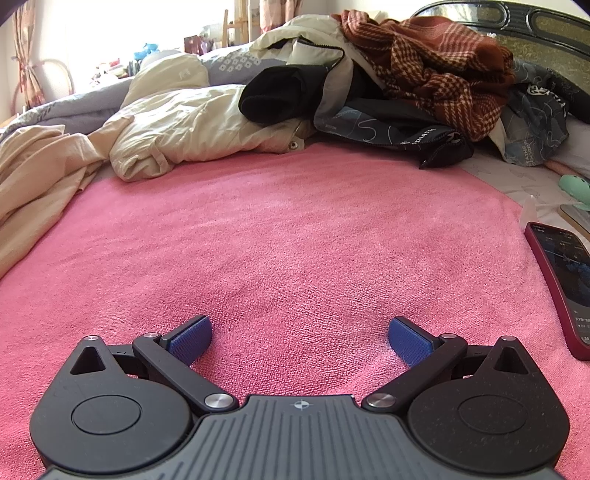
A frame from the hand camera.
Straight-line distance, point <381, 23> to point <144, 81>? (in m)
0.671 m

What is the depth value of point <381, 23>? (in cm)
39.6 cm

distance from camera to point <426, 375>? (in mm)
66 mm

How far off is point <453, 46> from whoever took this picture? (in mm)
354 mm

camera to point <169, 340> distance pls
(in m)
0.092 m

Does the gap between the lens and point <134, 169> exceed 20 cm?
yes

